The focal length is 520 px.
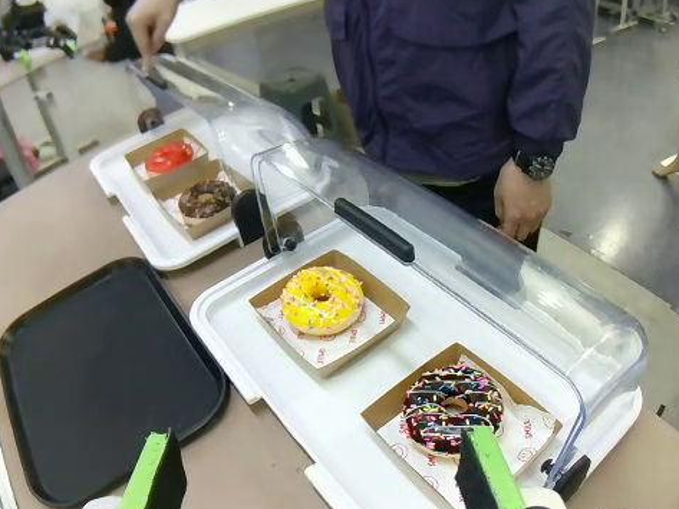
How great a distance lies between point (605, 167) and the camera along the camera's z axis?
2032 mm

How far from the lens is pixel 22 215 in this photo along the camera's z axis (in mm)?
910

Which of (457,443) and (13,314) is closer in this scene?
(457,443)

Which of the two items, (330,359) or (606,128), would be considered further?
(606,128)

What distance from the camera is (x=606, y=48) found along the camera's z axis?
3106 mm

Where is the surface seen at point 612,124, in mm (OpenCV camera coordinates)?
(1362, -670, 2311)

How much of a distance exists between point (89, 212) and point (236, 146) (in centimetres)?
41.1

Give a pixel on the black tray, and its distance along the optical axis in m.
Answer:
(102,372), 0.587 m

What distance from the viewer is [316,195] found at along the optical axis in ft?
1.624

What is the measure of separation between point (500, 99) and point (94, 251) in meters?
0.649

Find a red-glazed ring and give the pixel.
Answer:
(168, 155)

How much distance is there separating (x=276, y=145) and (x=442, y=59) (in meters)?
0.229

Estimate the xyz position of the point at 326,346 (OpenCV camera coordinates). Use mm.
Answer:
(-14, 101, 565)

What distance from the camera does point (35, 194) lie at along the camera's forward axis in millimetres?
968

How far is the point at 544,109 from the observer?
0.544 metres

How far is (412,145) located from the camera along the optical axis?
725 mm

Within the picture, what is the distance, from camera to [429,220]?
1.490 feet

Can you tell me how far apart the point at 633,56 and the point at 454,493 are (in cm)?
356.7

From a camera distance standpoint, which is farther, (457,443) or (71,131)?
(71,131)
